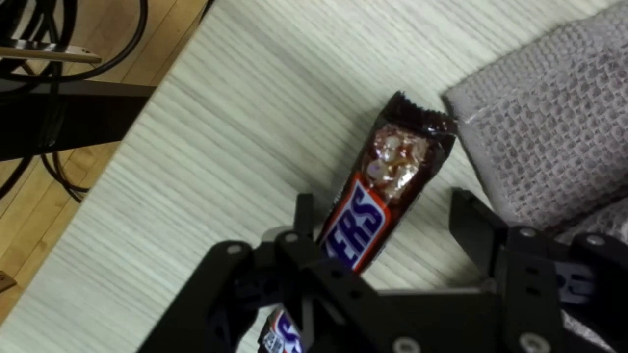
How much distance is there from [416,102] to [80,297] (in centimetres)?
19.1

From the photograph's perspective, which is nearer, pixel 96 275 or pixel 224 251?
pixel 224 251

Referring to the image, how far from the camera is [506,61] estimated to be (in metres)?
0.150

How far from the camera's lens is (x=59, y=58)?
0.240 meters

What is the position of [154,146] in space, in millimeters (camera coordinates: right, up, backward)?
(-75, 12, -165)

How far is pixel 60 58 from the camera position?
24.1 cm

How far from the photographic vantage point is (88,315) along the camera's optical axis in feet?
0.603

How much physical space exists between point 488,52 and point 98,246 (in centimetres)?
20.2

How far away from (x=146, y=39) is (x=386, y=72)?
0.892 m

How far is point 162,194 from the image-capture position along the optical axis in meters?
0.169

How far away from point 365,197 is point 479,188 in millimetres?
59

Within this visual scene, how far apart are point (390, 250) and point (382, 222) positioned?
3.5 centimetres

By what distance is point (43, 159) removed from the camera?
0.924 meters

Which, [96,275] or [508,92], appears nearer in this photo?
[508,92]

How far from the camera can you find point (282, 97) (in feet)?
0.519

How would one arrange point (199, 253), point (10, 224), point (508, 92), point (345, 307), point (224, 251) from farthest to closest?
point (10, 224), point (199, 253), point (508, 92), point (224, 251), point (345, 307)

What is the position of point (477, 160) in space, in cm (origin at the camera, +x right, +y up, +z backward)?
(7.1, 0.6, -16.0)

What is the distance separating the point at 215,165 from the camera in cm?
16.6

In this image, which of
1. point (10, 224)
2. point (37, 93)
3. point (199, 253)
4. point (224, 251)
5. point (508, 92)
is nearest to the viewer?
point (224, 251)

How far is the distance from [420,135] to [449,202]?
45 millimetres

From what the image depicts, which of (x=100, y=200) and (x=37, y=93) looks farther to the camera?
(x=37, y=93)

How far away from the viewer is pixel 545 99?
0.500ft

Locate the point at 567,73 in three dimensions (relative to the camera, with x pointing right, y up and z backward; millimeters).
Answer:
(104, 41, -150)
